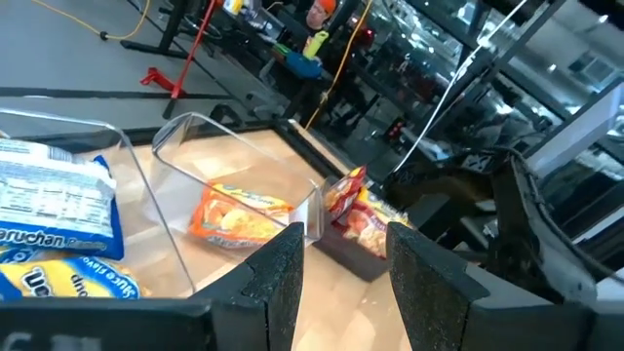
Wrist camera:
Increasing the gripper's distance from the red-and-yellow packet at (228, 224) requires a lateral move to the right.
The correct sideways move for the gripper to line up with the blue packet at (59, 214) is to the left.
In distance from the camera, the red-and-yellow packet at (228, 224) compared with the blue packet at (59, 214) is farther.
